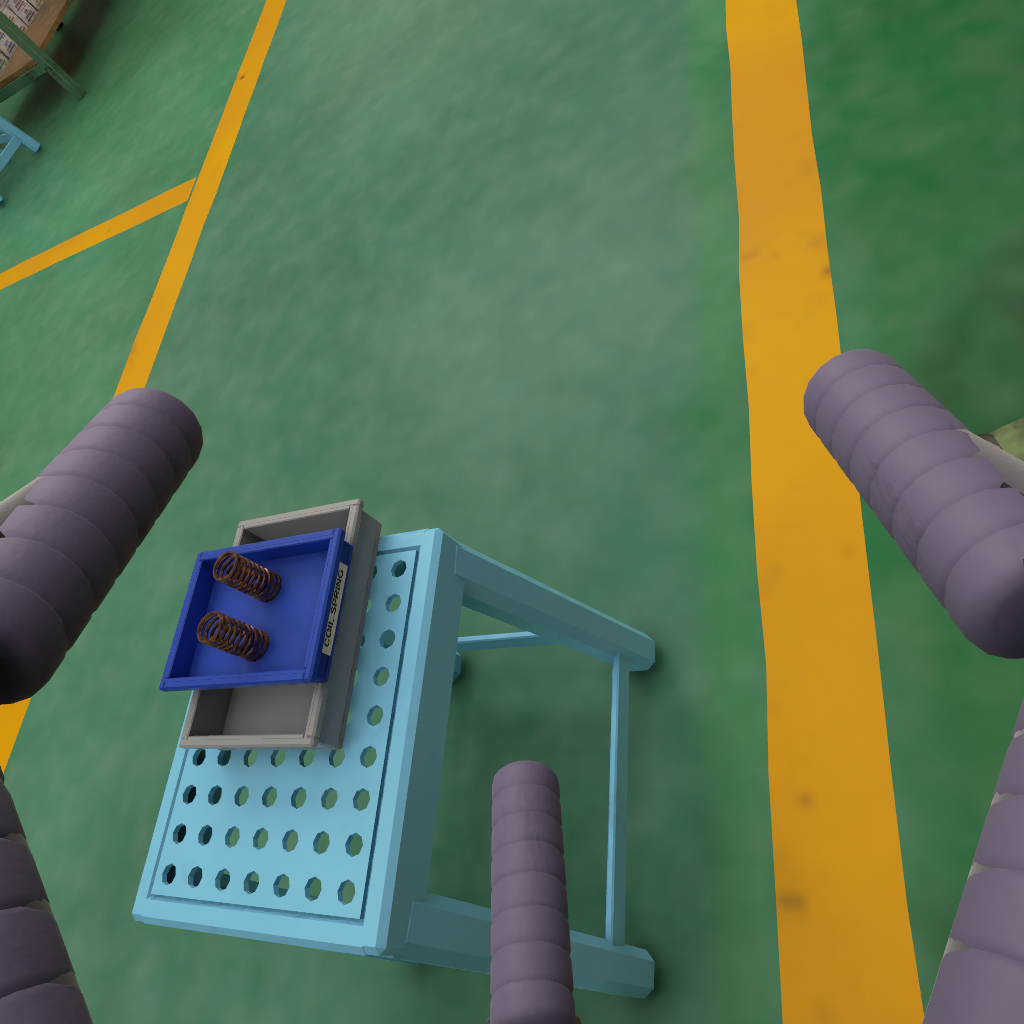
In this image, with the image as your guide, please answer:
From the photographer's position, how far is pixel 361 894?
52.4 cm

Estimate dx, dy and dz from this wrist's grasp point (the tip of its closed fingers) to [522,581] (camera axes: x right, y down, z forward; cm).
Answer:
(1.0, 5.7, 59.9)

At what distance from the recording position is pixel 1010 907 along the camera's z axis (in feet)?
0.172

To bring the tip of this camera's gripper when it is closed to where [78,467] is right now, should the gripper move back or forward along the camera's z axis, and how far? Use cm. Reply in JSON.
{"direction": "back", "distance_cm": 3.9}

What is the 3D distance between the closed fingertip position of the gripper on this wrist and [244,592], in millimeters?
528

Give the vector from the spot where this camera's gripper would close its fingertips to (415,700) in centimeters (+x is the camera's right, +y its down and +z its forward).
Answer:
(-7.2, 13.2, 44.5)

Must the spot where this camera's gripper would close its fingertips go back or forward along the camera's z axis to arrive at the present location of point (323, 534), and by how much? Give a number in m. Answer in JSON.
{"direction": "forward", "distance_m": 0.472}

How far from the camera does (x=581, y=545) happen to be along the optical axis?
3.581ft

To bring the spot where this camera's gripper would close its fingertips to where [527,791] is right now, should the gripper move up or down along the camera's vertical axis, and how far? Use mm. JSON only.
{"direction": "down", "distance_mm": 47}

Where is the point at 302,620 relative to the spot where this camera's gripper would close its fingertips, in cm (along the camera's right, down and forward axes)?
(-16.2, 7.6, 46.9)

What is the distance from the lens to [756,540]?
0.970 m

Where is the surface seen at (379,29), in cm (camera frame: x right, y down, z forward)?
(-36.9, -134.5, 215.6)

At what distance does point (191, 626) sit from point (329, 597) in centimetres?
15.1

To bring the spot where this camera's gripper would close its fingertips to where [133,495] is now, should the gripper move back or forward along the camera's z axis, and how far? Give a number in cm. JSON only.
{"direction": "back", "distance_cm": 3.7}

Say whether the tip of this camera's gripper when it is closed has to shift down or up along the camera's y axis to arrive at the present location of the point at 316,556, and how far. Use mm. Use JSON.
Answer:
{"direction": "down", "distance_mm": 28}

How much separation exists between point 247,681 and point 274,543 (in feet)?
0.372

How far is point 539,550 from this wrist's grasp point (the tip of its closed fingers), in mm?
995

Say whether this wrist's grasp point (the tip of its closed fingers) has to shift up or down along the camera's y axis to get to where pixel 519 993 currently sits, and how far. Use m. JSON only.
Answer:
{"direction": "down", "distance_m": 0.069}

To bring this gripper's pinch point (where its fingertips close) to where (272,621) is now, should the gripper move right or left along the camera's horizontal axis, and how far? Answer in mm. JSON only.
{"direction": "left", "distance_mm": 190}
